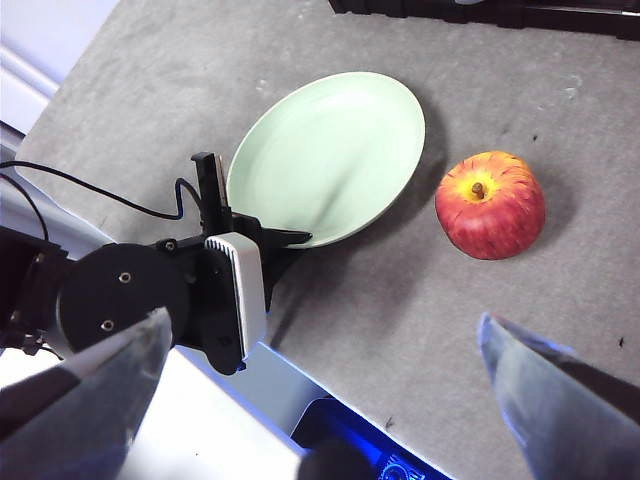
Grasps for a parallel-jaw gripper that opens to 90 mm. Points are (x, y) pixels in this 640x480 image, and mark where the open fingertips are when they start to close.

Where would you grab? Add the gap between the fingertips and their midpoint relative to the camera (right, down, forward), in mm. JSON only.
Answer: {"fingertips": [[429, 232], [558, 190]], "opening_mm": 89, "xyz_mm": [115, -19, 320]}

